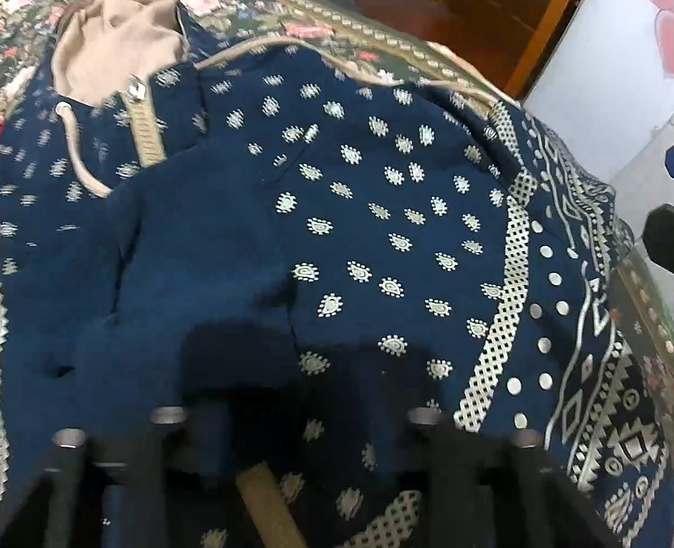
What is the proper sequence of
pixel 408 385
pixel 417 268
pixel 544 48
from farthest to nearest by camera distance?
pixel 544 48 > pixel 417 268 > pixel 408 385

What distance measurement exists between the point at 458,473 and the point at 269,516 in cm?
8.3

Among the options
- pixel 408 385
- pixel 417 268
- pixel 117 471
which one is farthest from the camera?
pixel 417 268

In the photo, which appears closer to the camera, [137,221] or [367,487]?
[367,487]

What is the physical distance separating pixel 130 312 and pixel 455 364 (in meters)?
0.148

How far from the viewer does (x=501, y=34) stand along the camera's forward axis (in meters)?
1.323

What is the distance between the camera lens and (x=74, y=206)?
5.63 inches

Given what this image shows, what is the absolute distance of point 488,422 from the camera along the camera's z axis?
0.446ft

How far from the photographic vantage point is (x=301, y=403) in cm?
12.8

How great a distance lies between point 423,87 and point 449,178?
65 mm

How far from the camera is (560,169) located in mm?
222

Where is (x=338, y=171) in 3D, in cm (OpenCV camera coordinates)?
(0.1, -5.6, 18.1)

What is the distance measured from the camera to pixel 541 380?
5.77 inches

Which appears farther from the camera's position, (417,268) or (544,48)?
(544,48)

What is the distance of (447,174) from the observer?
194 mm

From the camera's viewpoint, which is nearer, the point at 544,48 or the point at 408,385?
the point at 408,385

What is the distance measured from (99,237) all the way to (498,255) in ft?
0.703

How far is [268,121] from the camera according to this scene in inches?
7.10

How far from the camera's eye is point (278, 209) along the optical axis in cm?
16.7

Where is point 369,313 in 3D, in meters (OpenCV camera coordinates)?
(0.015, 0.018, 0.153)

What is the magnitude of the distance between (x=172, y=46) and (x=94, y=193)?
0.468 feet

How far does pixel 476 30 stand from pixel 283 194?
6.541 feet

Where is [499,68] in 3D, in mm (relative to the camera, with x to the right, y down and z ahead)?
(816, -970, 1289)
